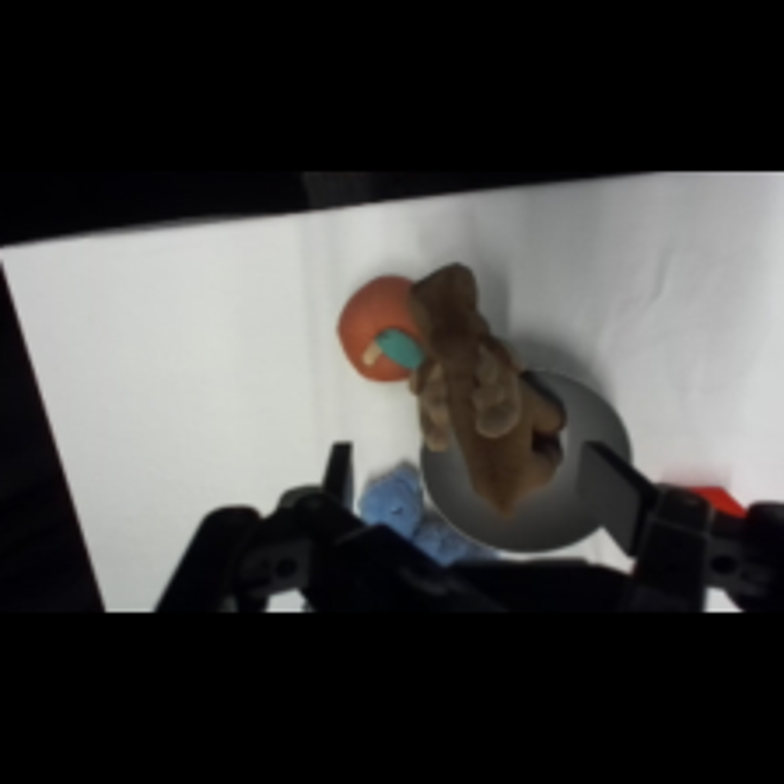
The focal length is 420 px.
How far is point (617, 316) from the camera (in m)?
0.373
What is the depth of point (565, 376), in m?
0.335
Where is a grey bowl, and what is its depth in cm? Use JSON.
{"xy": [596, 421], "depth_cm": 36.5}
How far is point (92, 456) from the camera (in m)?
0.542
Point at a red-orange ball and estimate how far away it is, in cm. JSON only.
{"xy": [372, 320], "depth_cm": 35.5}
